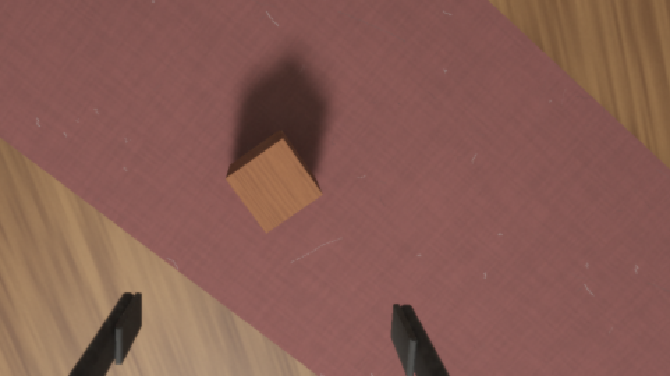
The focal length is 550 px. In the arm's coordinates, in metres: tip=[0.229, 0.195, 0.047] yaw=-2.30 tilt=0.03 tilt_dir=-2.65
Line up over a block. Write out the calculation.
Block: pixel (273, 181)
Where the gripper would land: (265, 203)
Offset right in the image ≈ 0.003 m
Offset up in the image ≈ 0.010 m
Image right, in the arm's axes = (cos(yaw), sin(yaw)) = (cos(-2.30), sin(-2.30)) = (-0.666, -0.746)
Image up, in the arm's axes = (-sin(yaw), cos(yaw)) = (0.746, -0.666)
Move = offset right * image right + offset up * image up = 0.003 * (-0.666, -0.746) + 0.010 * (0.746, -0.666) = (0.005, -0.009) m
New position = tip + move = (0.229, 0.195) + (0.005, -0.009) = (0.234, 0.186) m
Distance to move = sqrt(0.005^2 + (-0.009)^2) = 0.010 m
Lined up before the move (within 0.02 m)? 0.010 < 0.02, so yes
